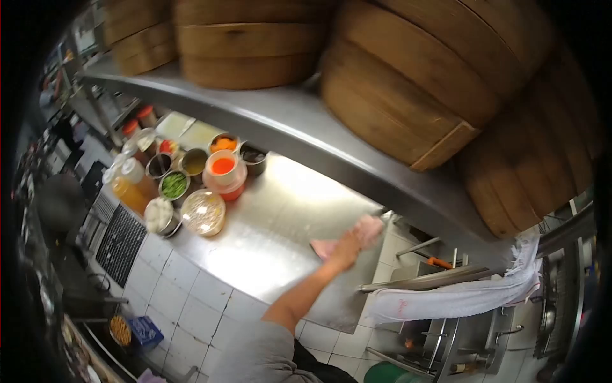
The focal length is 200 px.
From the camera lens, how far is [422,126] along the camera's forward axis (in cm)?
10.7

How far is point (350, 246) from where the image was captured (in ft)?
2.08

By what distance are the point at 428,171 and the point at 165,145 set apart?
84.5 centimetres

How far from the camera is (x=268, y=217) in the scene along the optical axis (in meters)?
0.67

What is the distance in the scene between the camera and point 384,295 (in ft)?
1.24

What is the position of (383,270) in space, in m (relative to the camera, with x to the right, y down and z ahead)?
(0.635, 0.589, 1.534)

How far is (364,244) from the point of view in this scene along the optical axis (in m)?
0.69

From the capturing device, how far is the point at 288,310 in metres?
0.38

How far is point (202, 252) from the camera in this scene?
56.5cm

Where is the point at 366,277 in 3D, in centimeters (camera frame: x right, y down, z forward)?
(20.0, 26.9, 63.6)

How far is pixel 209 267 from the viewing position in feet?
1.80

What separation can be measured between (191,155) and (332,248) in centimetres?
59.8

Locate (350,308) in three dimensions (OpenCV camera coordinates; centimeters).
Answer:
(14.0, 36.7, 59.1)

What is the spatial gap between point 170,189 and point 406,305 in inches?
28.94

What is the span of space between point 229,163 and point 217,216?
0.16 meters

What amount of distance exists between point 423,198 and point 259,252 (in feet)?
1.83

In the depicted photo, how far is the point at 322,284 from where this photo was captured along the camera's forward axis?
497 millimetres

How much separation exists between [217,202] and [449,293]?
0.63 metres
